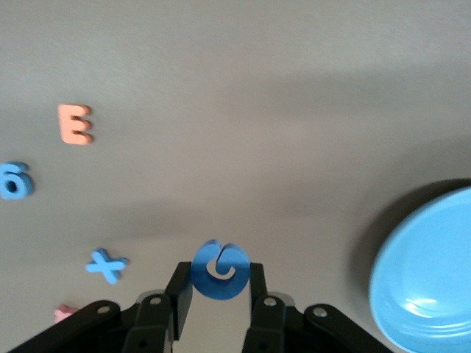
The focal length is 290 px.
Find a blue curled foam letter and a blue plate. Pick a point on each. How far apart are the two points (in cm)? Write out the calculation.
Blue curled foam letter: pixel (232, 257), depth ≈ 14.7 cm
Blue plate: pixel (421, 275), depth ≈ 29.0 cm
Difference across the image ≈ 19.9 cm
Depth difference = 29.0 − 14.7 = 14.3 cm
Total distance = √(difference across the image² + depth difference²) = √(19.9² + 14.3²) = 24.5 cm
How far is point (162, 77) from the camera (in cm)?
22.8
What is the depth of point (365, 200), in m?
0.266
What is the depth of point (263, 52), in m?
0.223
